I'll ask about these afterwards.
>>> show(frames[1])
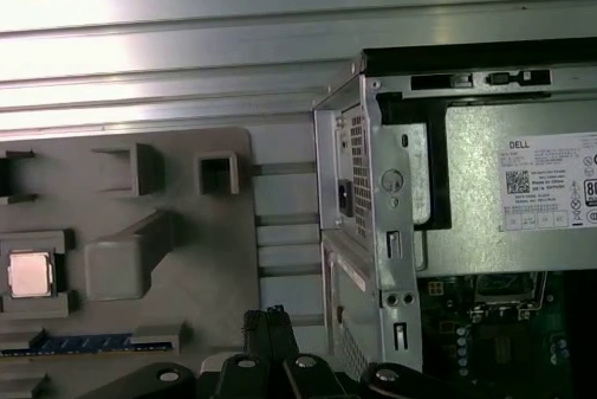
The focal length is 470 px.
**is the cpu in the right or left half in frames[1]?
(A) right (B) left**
B

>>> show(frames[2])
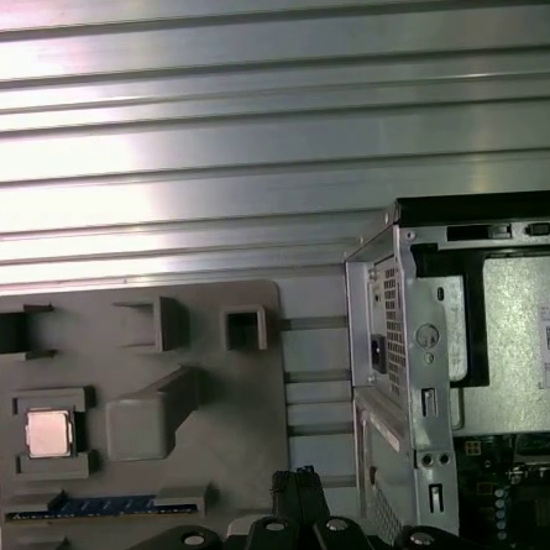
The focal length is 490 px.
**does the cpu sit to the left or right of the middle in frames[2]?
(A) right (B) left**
B

